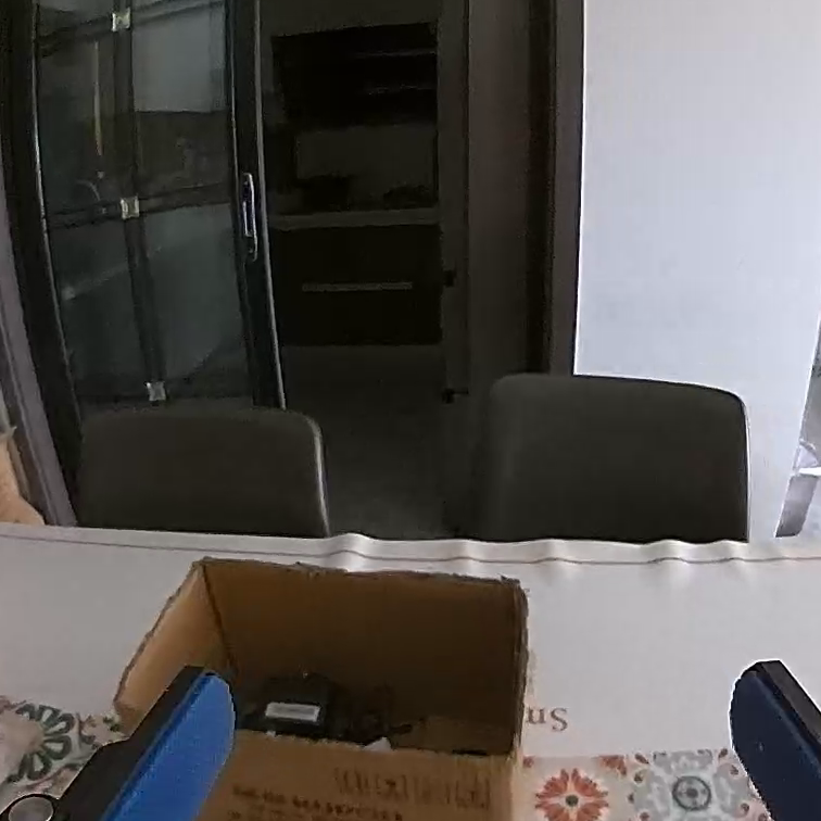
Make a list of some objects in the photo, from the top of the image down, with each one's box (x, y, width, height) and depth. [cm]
1. dark dining chair: [470, 375, 278, 168], 89.3 cm
2. dark dining chair: [77, 403, 253, 133], 79.5 cm
3. black electronic device: [238, 673, 110, 67], 44.3 cm

